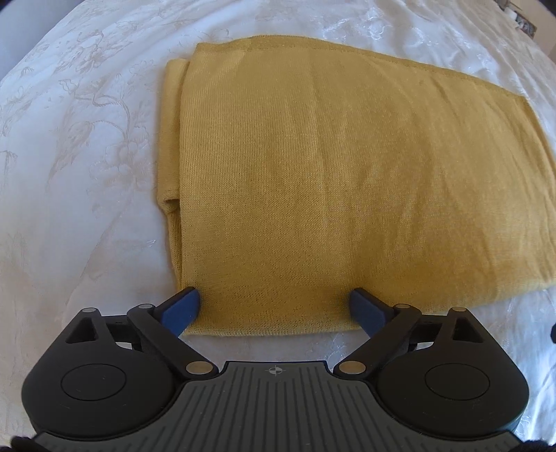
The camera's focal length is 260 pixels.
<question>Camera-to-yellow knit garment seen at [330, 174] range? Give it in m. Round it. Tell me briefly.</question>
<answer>Depth: 0.15 meters.</answer>
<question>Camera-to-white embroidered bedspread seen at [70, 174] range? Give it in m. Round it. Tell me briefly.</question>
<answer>Depth: 0.15 meters.</answer>
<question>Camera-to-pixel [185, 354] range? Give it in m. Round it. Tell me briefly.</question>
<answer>Depth: 0.07 meters.</answer>
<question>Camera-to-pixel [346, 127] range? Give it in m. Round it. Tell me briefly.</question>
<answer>Depth: 0.17 meters.</answer>
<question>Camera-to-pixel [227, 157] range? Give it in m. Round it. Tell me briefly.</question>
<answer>Depth: 0.16 meters.</answer>
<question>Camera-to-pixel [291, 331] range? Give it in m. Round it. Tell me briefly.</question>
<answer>Depth: 0.12 meters.</answer>
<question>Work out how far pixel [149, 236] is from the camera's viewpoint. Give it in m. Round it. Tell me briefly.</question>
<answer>About 0.14 meters.</answer>
